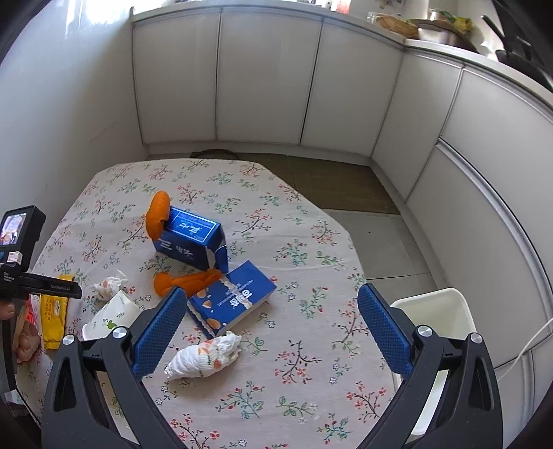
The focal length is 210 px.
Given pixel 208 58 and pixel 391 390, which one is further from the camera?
pixel 208 58

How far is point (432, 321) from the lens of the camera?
0.32 meters

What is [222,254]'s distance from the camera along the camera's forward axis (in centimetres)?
24.8

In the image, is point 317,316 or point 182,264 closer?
point 317,316

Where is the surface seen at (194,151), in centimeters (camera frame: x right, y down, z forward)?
(-39.1, -38.7, 97.2)

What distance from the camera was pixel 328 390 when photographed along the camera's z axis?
184 millimetres

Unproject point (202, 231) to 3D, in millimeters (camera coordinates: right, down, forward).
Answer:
(-85, 3, 251)

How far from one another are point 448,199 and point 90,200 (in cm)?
99.7

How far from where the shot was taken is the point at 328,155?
1026 millimetres

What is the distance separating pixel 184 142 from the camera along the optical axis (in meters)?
0.93

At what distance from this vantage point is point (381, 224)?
78.1 cm

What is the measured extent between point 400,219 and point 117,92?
131.9cm

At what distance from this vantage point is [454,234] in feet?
1.61

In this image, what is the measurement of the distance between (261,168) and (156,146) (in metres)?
0.78

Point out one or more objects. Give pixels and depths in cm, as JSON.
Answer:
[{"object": "white waste bin", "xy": [432, 314], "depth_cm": 30.3}, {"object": "flat blue box", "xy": [232, 299], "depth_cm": 23.7}, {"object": "paper cup", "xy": [111, 316], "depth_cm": 16.6}, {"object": "crumpled tissue", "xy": [204, 356], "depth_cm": 17.8}, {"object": "open blue carton", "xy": [190, 237], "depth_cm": 24.5}]

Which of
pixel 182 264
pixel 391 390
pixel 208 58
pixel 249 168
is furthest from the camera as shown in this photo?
pixel 208 58

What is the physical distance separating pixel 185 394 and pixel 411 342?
0.23 meters

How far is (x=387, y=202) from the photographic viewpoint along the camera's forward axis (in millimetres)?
887
